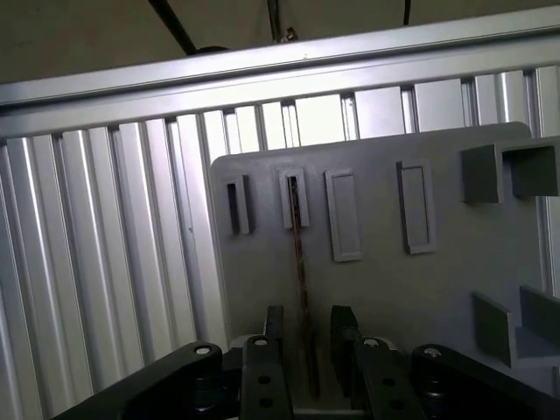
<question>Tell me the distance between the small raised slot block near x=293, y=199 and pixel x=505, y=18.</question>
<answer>approximately 181mm</answer>
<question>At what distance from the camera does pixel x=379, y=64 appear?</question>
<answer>approximately 227mm</answer>
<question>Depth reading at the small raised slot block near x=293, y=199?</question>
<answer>approximately 209mm</answer>
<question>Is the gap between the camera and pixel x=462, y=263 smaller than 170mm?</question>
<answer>nope</answer>
